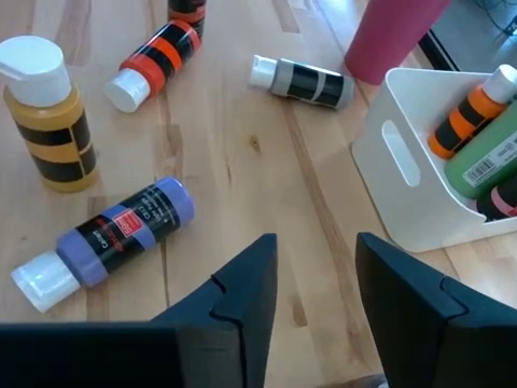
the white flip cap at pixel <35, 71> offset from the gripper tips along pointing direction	7.2 cm
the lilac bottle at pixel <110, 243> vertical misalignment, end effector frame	4.0 cm down
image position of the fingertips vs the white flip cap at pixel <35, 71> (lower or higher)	lower
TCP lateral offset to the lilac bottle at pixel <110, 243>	11.1 cm to the left
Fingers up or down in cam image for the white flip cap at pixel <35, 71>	up
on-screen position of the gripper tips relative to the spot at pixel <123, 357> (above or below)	above
